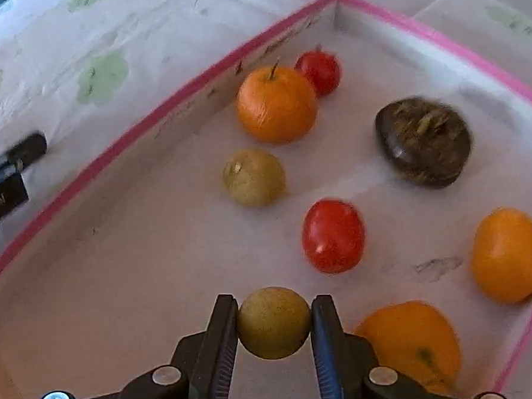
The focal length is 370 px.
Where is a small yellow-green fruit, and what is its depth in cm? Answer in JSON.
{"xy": [273, 322], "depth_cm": 10.5}
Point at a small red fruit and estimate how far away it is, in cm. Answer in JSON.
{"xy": [318, 70], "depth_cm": 18.6}
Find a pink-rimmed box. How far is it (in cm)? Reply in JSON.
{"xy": [520, 194], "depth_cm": 16.4}
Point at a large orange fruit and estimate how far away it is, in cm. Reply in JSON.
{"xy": [412, 343], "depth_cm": 10.6}
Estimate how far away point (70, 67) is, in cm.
25.8
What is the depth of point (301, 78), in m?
0.17
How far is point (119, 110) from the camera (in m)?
0.22
